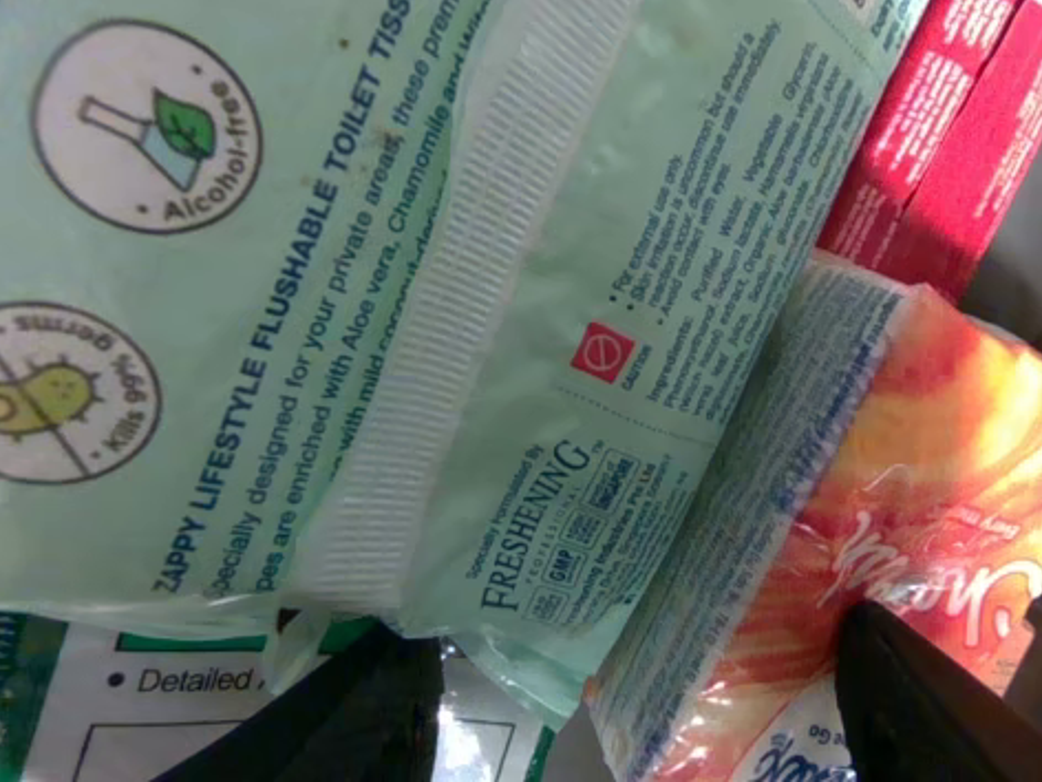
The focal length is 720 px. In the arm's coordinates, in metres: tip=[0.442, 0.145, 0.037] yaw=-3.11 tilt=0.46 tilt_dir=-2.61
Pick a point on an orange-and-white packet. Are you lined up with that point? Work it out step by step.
Orange-and-white packet: pixel (959, 473)
Going straight down, the gripper lands at: (624, 638)
Gap right in the image ≈ 0.035 m
Gap up in the image ≈ 0.025 m
Image right, in the arm's axes = (cos(yaw), sin(yaw)) = (cos(-3.11), sin(-3.11)) = (-1.000, -0.032)
Image up, in the arm's axes = (-sin(yaw), cos(yaw)) = (0.032, -1.000)
Move = gap right · image right + gap up · image up = 0.035 · (-1.000, -0.032) + 0.025 · (0.032, -1.000) = (-0.034, -0.026) m
Goal = tip + move = (0.442, 0.145) + (-0.034, -0.026) = (0.408, 0.119) m
Length of the move = √((-0.034)² + (-0.026)²) = 0.043 m
Lined up (within 0.02 m)? 0.043 ≥ 0.02, so no
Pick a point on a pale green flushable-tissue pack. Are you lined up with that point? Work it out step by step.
Pale green flushable-tissue pack: pixel (363, 319)
Going straight down, the gripper lands at: (624, 638)
Gap right in the image ≈ -0.031 m
Gap up in the image ≈ 0.047 m
Image right, in the arm's axes = (cos(yaw), sin(yaw)) = (cos(-3.11), sin(-3.11)) = (-1.000, -0.032)
Image up, in the arm's axes = (-sin(yaw), cos(yaw)) = (0.032, -1.000)
Move = gap right · image right + gap up · image up = -0.031 · (-1.000, -0.032) + 0.047 · (0.032, -1.000) = (0.033, -0.046) m
Goal = tip + move = (0.442, 0.145) + (0.033, -0.046) = (0.475, 0.099) m
Length of the move = √(0.033² + (-0.046)²) = 0.057 m
Lined up (within 0.02 m)? 0.057 ≥ 0.02, so no
